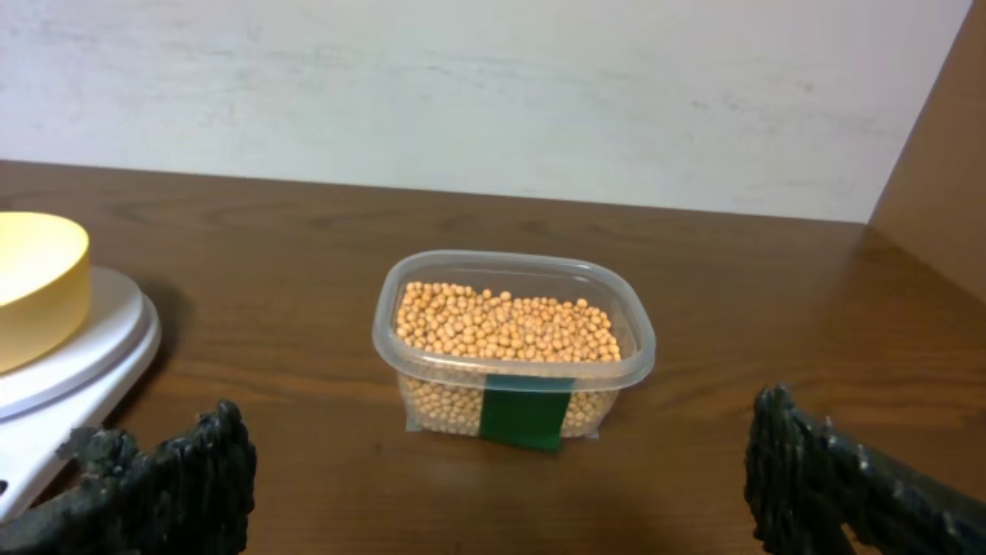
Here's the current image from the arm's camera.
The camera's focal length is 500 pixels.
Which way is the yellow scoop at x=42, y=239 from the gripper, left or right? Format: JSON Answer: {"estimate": "left"}
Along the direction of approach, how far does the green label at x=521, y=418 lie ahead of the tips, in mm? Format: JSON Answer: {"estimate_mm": 150}
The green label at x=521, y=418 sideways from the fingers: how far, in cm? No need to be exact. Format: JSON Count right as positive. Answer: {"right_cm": 2}
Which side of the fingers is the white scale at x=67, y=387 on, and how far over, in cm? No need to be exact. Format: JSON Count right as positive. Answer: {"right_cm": -23}
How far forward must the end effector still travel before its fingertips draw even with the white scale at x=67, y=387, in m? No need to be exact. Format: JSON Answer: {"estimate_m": 0.14}
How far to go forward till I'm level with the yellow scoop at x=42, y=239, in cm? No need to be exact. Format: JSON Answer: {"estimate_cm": 21}
